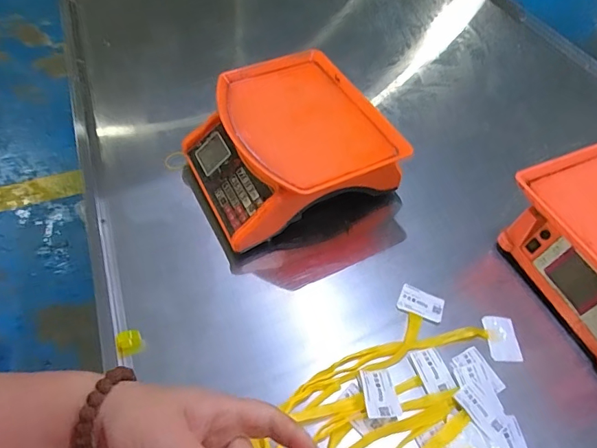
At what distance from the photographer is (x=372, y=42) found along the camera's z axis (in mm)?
1041

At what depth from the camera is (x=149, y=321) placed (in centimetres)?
59.6

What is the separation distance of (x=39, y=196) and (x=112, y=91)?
1.048 m

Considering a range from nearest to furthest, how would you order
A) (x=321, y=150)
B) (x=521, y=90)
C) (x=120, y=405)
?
(x=120, y=405) < (x=321, y=150) < (x=521, y=90)

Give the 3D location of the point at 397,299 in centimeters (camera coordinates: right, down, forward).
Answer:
(13.9, 10.6, 60.7)

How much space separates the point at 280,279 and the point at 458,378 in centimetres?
32.7

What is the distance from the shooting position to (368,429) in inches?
19.61

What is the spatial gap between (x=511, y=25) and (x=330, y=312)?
3.097ft

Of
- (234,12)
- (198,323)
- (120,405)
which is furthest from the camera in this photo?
(234,12)

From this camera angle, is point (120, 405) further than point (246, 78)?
No

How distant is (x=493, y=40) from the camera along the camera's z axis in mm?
1028

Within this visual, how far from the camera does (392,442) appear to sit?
1.631 feet

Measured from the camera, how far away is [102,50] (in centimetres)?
99.4

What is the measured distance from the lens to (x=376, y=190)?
0.693m

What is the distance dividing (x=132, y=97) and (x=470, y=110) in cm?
76.6

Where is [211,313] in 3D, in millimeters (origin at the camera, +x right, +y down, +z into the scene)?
(-118, 121, 582)

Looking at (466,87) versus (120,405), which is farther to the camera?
(466,87)

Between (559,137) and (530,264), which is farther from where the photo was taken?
(559,137)

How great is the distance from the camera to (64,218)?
5.742ft

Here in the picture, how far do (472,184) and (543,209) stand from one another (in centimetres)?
20.1

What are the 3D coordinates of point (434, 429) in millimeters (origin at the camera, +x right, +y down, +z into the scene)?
(158, 239, 501)

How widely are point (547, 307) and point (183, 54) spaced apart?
3.075ft

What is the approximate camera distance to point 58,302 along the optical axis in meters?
1.582
